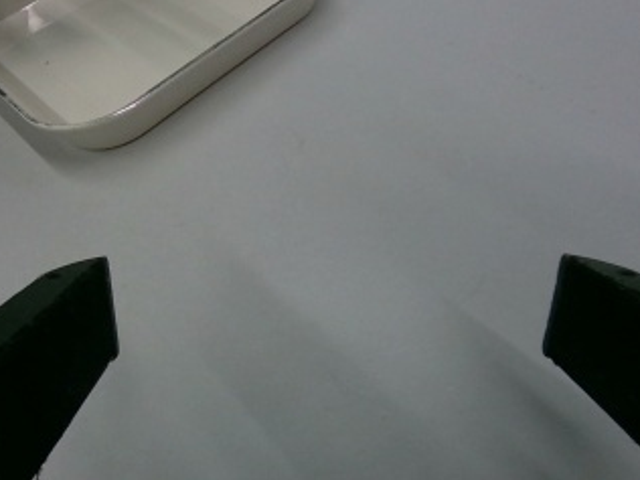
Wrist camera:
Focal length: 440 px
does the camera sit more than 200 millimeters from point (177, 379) no
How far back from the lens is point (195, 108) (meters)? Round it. Roughly 0.17 meters from the viewpoint.
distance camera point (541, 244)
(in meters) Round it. Its depth is about 0.13 meters.
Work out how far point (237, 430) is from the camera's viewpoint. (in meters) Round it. Maybe 0.11 meters.
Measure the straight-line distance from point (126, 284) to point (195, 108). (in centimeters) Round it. About 8 centimeters apart.
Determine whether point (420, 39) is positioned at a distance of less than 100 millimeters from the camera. no
